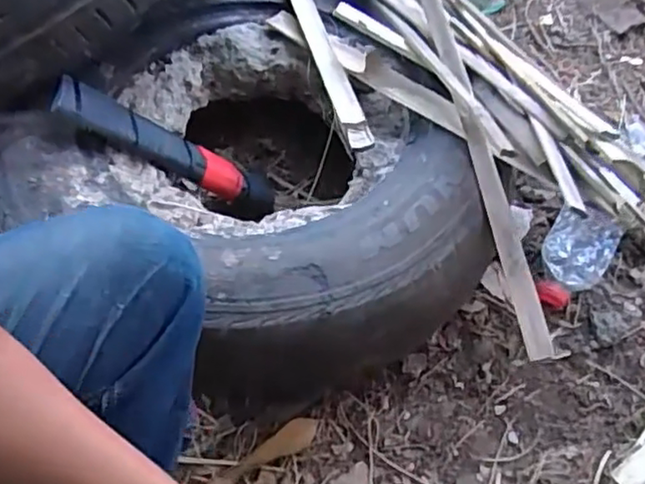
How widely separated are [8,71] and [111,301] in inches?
15.31

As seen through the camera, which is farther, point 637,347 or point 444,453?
point 637,347

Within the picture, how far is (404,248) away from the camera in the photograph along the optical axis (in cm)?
61.2

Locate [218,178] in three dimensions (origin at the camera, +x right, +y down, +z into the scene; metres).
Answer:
(-0.128, -0.078, 0.803)

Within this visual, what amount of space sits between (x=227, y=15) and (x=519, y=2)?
0.595 metres

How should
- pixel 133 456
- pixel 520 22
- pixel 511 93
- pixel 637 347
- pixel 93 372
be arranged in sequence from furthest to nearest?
1. pixel 520 22
2. pixel 637 347
3. pixel 511 93
4. pixel 93 372
5. pixel 133 456

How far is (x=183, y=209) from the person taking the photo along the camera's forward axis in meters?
0.709

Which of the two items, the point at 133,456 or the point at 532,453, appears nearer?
the point at 133,456

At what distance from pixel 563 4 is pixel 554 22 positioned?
0.068 m

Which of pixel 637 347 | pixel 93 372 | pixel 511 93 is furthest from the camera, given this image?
pixel 637 347

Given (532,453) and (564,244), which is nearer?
(532,453)

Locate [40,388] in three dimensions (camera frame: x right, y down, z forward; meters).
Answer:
(-0.163, 0.085, 0.381)

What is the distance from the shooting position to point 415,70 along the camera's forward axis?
0.748 meters

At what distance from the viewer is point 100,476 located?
0.389m

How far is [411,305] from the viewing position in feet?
1.983

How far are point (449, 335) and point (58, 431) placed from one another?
0.501 meters

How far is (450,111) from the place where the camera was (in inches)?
28.27

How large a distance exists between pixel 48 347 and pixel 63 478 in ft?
0.302

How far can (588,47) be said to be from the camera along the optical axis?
1.141m

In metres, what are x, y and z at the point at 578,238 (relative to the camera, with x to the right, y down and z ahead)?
(0.336, -0.005, 0.846)

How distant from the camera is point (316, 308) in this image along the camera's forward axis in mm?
578

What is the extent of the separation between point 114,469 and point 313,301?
0.237m

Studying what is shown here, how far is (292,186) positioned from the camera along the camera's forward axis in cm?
90.9
